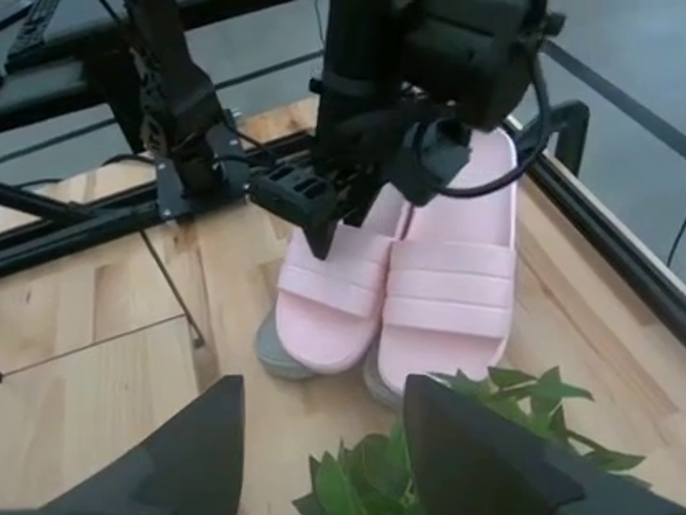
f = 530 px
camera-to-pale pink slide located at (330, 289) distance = 17.9 inches
